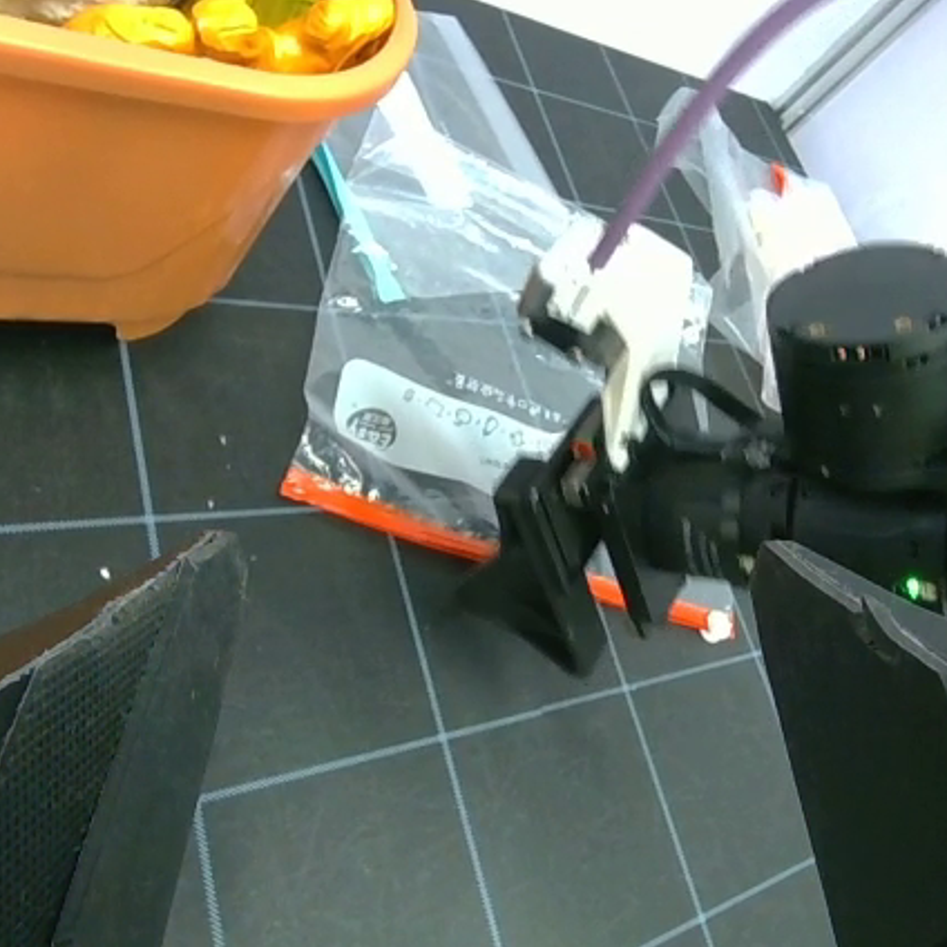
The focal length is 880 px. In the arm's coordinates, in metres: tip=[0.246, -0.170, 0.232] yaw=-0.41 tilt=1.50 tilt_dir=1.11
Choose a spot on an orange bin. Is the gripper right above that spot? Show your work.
Orange bin: pixel (7, 170)
Going straight down, the gripper lands at: (165, 818)
Gap right in the picture ≈ -0.105 m
Gap up in the picture ≈ 0.139 m
Picture right, in the arm's axes = (cos(yaw), sin(yaw)) = (cos(-0.41), sin(-0.41)) = (0.917, -0.399)
Picture up, in the arm's axes = (-sin(yaw), cos(yaw)) = (0.399, 0.917)
Move = gap right × picture right + gap up × picture up = -0.105 × (0.917, -0.399) + 0.139 × (0.399, 0.917) = (-0.041, 0.169) m
Target = tip + move = (0.246, -0.170) + (-0.041, 0.169) = (0.205, -0.001) m
Distance to move = √((-0.041)² + 0.169²) = 0.174 m
Lined up (within 0.02 m)? 0.174 ≥ 0.02, so no
